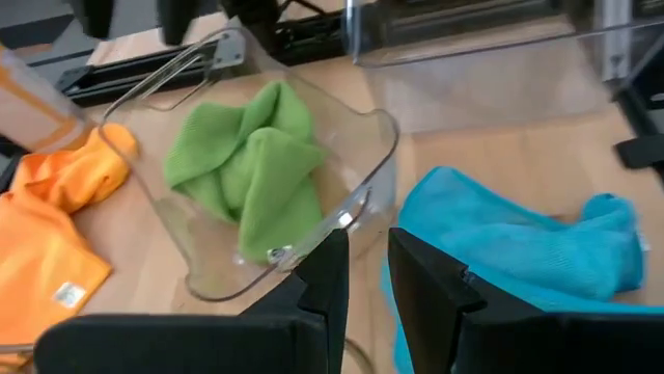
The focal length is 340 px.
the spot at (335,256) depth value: 0.083 meters
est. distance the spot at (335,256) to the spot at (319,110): 0.341 meters
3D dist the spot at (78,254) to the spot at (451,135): 0.414 meters
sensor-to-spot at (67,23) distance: 2.984 meters
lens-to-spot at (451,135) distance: 0.338 meters
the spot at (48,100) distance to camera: 0.431 meters
